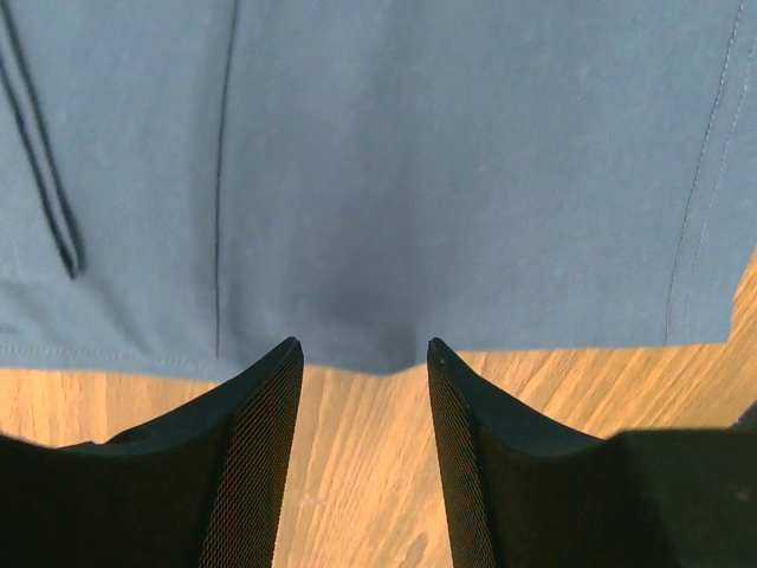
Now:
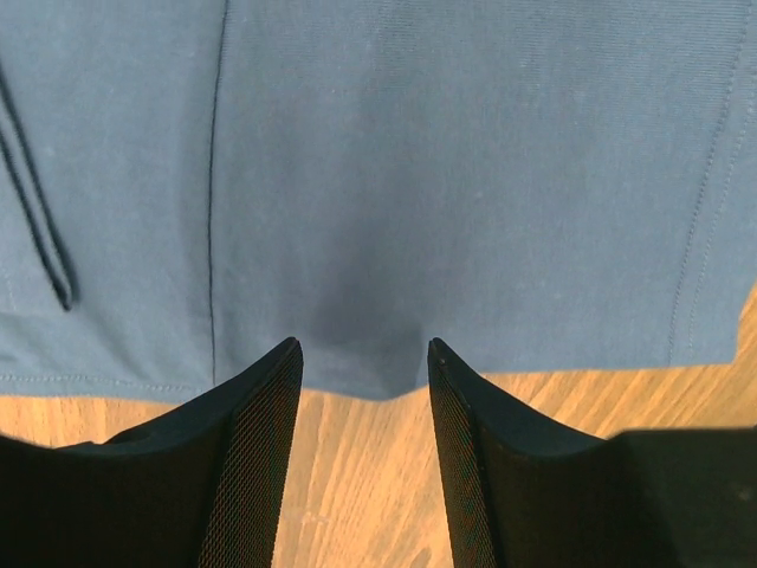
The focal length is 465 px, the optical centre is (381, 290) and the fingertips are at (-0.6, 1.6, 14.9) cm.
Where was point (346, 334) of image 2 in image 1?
[349, 308]
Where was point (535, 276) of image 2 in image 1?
[535, 251]
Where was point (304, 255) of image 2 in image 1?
[310, 227]
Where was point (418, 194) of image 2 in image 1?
[423, 167]
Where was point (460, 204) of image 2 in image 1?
[465, 177]
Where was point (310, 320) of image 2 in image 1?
[315, 294]
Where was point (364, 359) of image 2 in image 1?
[366, 333]
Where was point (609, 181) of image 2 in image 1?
[609, 157]
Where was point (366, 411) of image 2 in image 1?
[367, 388]
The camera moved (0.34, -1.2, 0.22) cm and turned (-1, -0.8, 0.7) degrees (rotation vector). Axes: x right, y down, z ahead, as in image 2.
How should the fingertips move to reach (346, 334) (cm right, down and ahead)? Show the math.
Same point in image 1: (349, 308)
Lens distortion: small
Without the rotation = (349, 308) rotated by (1, 0.8, -0.7) degrees = (356, 300)
Parallax in y = 300 - 334 = -34 px
Pixels from centre = 300 - 290 = 10 px
Depth = (focal length * move down - pixels from centre * move ahead) / parallax = (465 * (-1.2) - 10 * 0.22) / (-34) = (-558 - 2.2) / (-34) = -560.2 / (-34) = 16.5 cm
Right of the camera = (x - centre x) * depth / focal length = (346 - 381) * 16.5 / 465 = -1.2 cm
Down from the camera = (y - centre y) * depth / focal length = (334 - 290) * 16.5 / 465 = 1.6 cm
Offset = (right, down, depth) - fingertips = (-1.2, 1.6, 16.5) - (-0.6, 1.6, 14.9) = (-0.6, 0.0, 1.6) cm
If I closed now, would that point be between the fingertips? maybe
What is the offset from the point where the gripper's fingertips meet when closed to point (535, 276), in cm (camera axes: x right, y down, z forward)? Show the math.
Same point in image 1: (535, 251)
Lens distortion: small
Without the rotation = (535, 251) rotated by (1, 0.8, -0.7) degrees = (542, 241)
Parallax in y = 241 - 276 = -35 px
Pixels from centre = 241 - 290 = -49 px
Depth = (focal length * move down - pixels from centre * move ahead) / parallax = (465 * (-1.2) - (-49) * 0.22) / (-35) = (-558 - (-10.78)) / (-35) = -547.22 / (-35) = 15.6 cm
Right of the camera = (x - centre x) * depth / focal length = (535 - 381) * 15.6 / 465 = 5.2 cm
Down from the camera = (y - centre y) * depth / focal length = (276 - 290) * 15.6 / 465 = -0.5 cm
Offset = (right, down, depth) - fingertips = (5.2, -0.5, 15.6) - (-0.6, 1.6, 14.9) = (5.8, -2.1, 0.7) cm
If I closed now, would that point be between the fingertips? no
